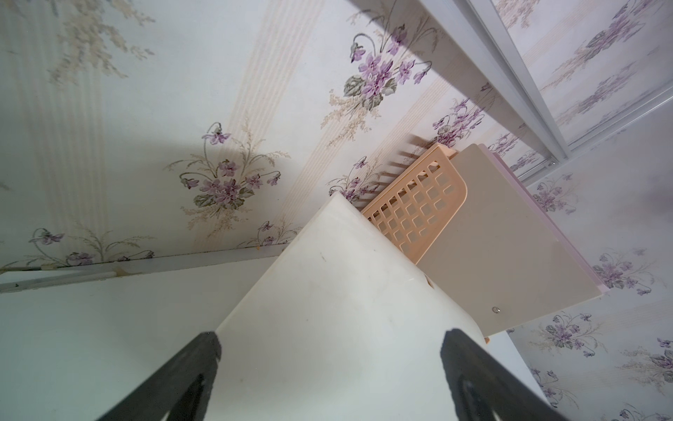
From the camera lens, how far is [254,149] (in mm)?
265

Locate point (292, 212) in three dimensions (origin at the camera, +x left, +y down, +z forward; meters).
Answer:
(0.067, 0.008, 0.395)

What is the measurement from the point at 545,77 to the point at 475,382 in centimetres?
49.3

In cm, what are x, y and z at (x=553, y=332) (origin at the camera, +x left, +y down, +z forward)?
(-69.1, 36.4, 73.4)

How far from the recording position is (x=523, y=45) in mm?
302

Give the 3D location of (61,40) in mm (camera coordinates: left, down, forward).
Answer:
(162, -93, 141)

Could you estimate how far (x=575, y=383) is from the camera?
0.700 meters

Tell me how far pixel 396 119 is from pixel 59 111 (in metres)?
0.326

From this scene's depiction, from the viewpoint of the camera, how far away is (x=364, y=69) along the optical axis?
24.0 centimetres

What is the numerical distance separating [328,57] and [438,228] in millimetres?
253

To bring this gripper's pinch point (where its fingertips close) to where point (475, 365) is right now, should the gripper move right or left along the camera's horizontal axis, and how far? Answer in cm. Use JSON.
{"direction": "right", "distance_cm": 4.5}

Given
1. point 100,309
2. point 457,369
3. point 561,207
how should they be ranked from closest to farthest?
1. point 457,369
2. point 100,309
3. point 561,207

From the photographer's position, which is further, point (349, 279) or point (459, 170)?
point (459, 170)

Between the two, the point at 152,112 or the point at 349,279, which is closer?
the point at 349,279

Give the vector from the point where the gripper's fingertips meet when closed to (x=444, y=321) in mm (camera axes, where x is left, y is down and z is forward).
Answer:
(-99, 44, 112)

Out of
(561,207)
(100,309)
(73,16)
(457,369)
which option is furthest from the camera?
(561,207)

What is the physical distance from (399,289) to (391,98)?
0.696 ft

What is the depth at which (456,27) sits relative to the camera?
174 millimetres

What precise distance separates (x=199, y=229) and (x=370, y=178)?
0.277 metres

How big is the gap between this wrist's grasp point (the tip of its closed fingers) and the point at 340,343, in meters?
0.061

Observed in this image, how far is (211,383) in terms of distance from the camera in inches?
3.57

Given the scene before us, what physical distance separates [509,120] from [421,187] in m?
0.261

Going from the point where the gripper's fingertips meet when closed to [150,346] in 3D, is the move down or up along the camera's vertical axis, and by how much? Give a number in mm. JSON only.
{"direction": "down", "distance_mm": 94}

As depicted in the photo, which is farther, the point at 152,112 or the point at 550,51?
the point at 550,51

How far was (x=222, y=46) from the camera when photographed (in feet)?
0.577

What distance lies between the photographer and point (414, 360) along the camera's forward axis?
17.9 centimetres

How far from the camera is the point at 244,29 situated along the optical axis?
173 mm
